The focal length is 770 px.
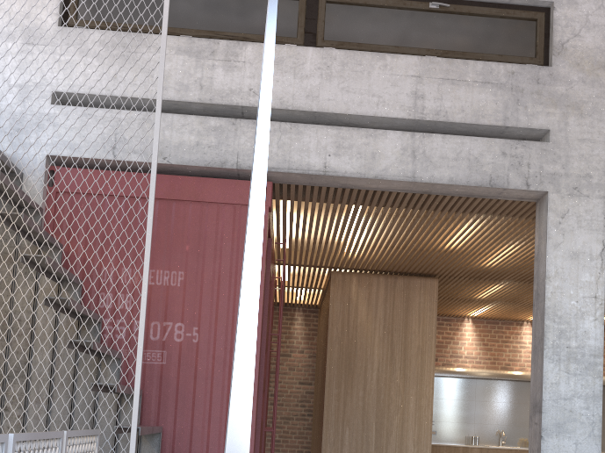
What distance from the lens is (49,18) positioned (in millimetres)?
7062

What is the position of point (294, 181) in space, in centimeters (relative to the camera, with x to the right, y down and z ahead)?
(-7, -39, 700)

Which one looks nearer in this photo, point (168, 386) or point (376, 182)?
point (168, 386)

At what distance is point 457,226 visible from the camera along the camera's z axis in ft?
27.0

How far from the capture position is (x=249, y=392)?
8.46 feet

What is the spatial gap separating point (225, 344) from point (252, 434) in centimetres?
80

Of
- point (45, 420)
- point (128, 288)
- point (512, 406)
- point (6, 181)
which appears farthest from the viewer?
point (512, 406)

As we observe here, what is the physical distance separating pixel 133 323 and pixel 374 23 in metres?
3.41

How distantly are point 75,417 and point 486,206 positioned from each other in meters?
4.18

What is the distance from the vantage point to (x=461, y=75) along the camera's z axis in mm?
7036

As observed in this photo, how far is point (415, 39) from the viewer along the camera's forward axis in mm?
7223

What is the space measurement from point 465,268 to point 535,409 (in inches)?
152

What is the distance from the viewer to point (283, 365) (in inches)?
557

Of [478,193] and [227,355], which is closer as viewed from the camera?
[227,355]

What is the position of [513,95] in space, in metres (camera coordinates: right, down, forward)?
(1.86, -1.14, 7.01)

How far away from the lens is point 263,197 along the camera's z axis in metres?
2.75

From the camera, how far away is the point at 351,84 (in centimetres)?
699

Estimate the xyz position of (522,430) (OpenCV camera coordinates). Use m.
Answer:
(4.02, 3.69, 13.53)

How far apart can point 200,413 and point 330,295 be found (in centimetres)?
433

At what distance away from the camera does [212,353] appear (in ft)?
21.3

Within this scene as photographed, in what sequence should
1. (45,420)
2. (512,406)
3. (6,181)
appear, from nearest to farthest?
(6,181), (45,420), (512,406)

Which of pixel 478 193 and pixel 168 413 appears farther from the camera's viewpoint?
pixel 478 193

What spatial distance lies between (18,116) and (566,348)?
16.6 ft
